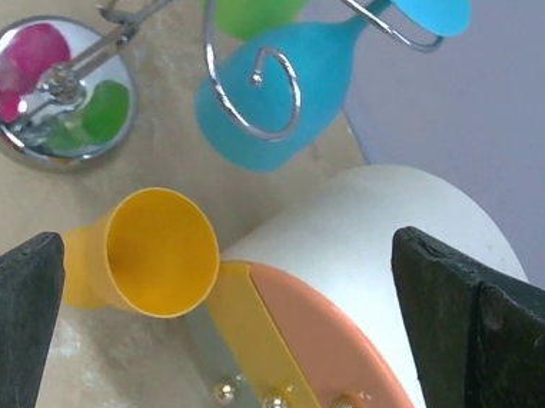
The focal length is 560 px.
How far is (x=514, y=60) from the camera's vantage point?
56.9 centimetres

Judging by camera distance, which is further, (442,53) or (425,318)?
(442,53)

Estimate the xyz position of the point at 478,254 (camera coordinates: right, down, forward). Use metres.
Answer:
(0.150, 0.036, 0.424)

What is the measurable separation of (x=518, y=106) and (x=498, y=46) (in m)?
0.064

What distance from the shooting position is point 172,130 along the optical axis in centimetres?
57.4

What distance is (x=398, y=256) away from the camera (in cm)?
15.2

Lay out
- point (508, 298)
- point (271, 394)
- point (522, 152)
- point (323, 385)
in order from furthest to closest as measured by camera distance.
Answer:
point (522, 152), point (271, 394), point (323, 385), point (508, 298)

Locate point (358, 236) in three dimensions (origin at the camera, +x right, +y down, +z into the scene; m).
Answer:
(0.060, 0.023, 0.402)

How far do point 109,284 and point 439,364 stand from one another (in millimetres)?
268

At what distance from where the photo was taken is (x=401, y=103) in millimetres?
681

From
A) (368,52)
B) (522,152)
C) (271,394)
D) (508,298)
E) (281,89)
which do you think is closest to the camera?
(508,298)

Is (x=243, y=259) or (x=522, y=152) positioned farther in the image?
(x=522, y=152)

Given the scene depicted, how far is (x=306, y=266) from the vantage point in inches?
14.85

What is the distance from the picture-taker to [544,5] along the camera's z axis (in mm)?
528

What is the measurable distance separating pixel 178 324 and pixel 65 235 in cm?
13.9

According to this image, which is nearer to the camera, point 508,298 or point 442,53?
point 508,298

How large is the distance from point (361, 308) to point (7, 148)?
326 millimetres

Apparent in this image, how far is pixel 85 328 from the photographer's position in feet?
1.614

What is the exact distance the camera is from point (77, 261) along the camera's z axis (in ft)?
1.598

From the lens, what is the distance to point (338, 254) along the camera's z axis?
1.269 ft

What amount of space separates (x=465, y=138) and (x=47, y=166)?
445 millimetres

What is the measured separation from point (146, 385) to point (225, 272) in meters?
0.176

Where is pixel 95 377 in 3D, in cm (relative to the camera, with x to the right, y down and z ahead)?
(-15.7, 15.3, 49.0)
